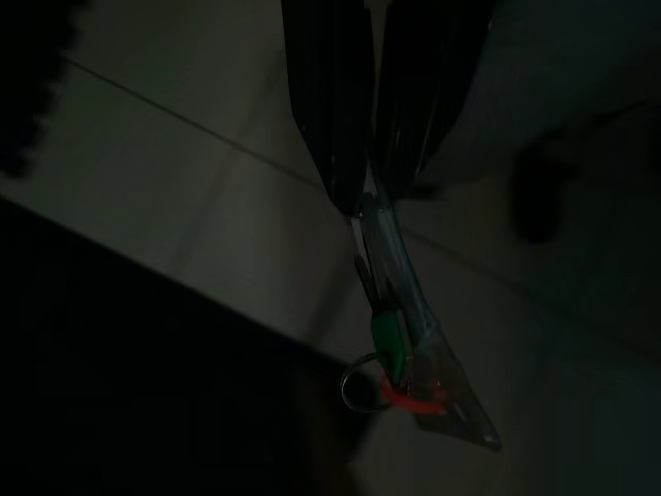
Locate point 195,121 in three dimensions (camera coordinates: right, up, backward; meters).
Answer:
(-0.221, 0.218, -0.667)

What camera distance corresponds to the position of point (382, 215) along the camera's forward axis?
93 mm

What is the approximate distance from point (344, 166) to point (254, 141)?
0.597 m

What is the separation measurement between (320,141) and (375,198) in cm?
1.9

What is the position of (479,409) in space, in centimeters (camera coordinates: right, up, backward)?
(3.5, -3.7, -9.7)

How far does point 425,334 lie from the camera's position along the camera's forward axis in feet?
0.310

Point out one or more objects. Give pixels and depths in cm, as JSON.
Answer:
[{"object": "keys", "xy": [408, 362], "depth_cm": 9.7}]

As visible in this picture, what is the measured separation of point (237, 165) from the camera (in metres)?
0.644

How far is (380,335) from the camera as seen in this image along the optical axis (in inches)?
4.00

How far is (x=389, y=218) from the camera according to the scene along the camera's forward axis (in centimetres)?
9.3

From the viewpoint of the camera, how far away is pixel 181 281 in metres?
0.618

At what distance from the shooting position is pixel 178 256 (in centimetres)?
62.7

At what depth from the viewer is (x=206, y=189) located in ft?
2.116
